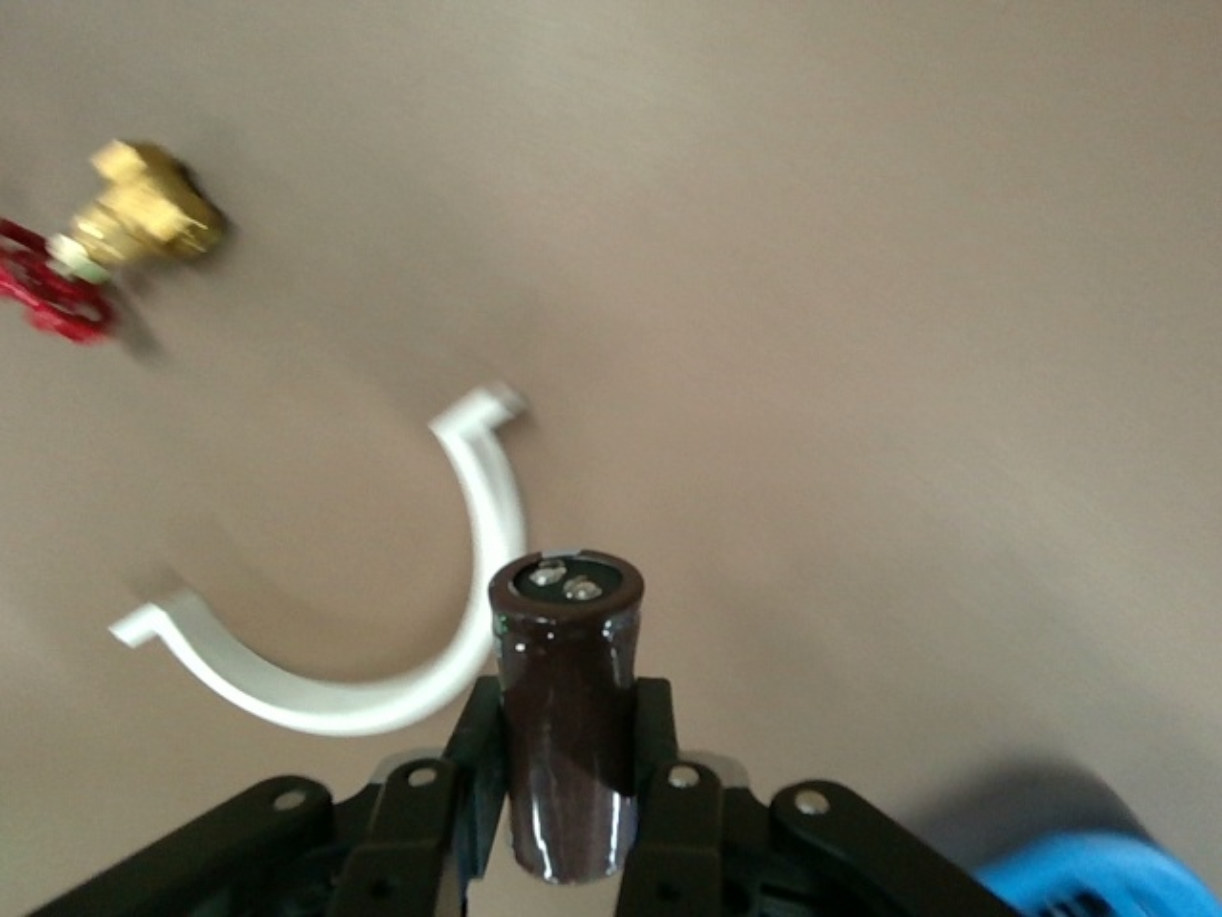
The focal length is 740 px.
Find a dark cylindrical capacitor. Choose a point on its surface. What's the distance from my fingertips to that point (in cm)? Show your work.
Where the fingertips would meet: pixel (570, 746), depth ≈ 16.4 cm
Dark cylindrical capacitor: pixel (566, 736), depth ≈ 13.5 cm
Ahead = object depth − fingertip depth = 13.5 − 16.4 = -2.9 cm
Right of the fingertips ≈ 0.1 cm
Down from the fingertips ≈ -1.3 cm
Total distance = √(ahead² + right² + down²) = √((-2.9)² + 0.1² + (-1.3)²) = 3.2 cm
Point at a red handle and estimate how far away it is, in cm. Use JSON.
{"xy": [58, 293], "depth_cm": 26.9}
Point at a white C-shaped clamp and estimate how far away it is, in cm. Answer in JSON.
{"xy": [382, 709], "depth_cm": 29.7}
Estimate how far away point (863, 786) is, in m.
0.30
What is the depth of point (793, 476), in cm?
27.3
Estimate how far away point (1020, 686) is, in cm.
27.8
